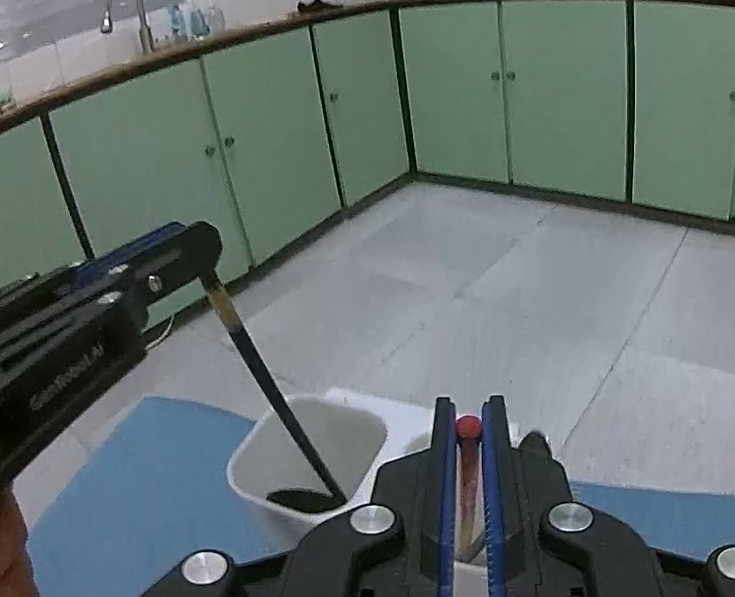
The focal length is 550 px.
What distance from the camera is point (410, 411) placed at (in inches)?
10.49

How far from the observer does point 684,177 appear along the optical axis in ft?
4.830

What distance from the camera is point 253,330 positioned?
59.47 inches

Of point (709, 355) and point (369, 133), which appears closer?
point (709, 355)

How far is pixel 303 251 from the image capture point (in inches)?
73.93

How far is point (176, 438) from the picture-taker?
17.86 inches

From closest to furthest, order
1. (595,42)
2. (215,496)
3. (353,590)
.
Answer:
(353,590) < (215,496) < (595,42)

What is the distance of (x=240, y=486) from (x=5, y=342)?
153 mm

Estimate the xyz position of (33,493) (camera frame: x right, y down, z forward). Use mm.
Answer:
(-831, 466, 1077)

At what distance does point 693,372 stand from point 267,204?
4.333 feet

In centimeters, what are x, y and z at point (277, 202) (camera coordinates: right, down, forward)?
(-29.9, -30.8, 174.1)

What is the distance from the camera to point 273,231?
175.5 cm

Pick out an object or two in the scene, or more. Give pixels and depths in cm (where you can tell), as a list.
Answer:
- red-tipped chopstick [468, 472]
- mat [689, 530]: 28.0 cm

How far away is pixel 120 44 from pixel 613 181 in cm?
179.8

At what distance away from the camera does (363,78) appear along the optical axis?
74.35 inches

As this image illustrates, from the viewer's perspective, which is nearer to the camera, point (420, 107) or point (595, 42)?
point (595, 42)

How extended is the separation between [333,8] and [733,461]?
184.8 centimetres

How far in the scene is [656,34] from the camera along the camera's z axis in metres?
1.298
